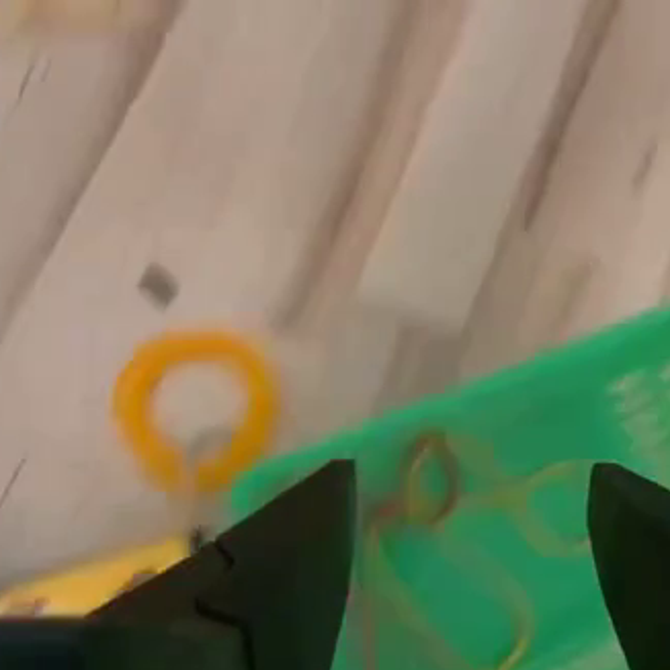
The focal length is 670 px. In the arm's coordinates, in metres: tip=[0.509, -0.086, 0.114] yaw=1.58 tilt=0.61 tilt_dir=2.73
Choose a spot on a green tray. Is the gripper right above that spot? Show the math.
Green tray: pixel (630, 398)
Spot straight below the gripper: (359, 493)
Error right in the picture ≈ 0.093 m
Error up in the picture ≈ 0.033 m
Picture right, in the arm's axes = (cos(yaw), sin(yaw)) = (cos(1.58), sin(1.58)) = (-0.009, 1.000)
Picture up, in the arm's axes = (-sin(yaw), cos(yaw)) = (-1.000, -0.009)
Move = error right * picture right + error up * picture up = 0.093 * (-0.009, 1.000) + 0.033 * (-1.000, -0.009) = (-0.034, 0.093) m
Goal = tip + move = (0.509, -0.086) + (-0.034, 0.093) = (0.475, 0.007) m
Length of the move = sqrt((-0.034)^2 + 0.093^2) = 0.099 m
Lined up (within 0.02 m)? 0.099 >= 0.02, so no
